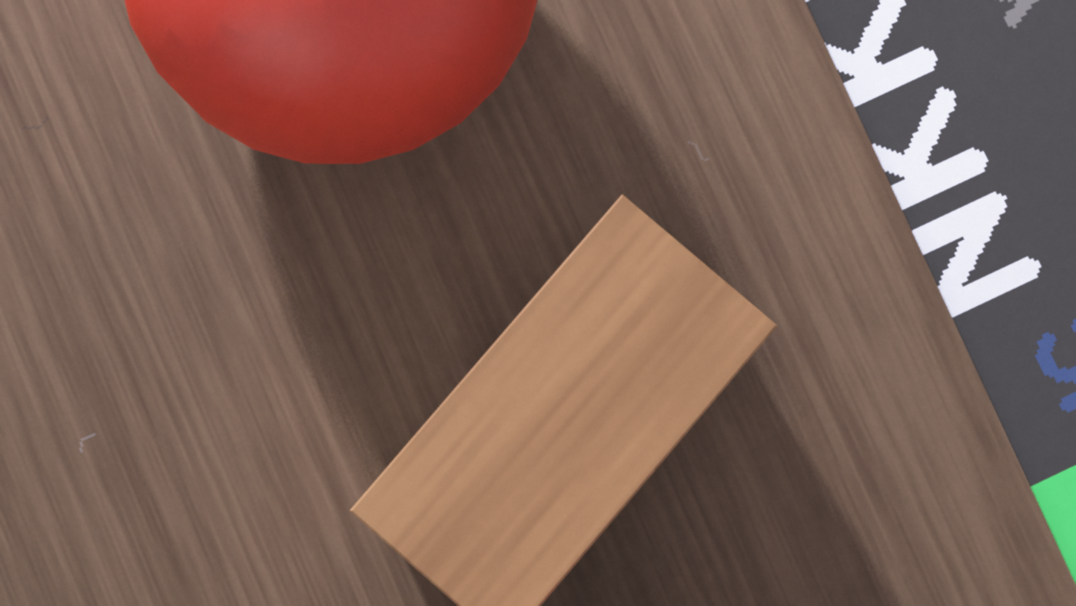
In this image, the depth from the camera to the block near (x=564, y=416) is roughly two hundred forty-seven millimetres.
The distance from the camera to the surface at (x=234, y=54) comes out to two hundred forty-four millimetres.
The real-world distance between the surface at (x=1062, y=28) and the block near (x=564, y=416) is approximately one hundred twenty-three millimetres.
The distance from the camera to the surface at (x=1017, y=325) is two hundred ninety-six millimetres.
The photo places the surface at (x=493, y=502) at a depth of two hundred forty-five millimetres.
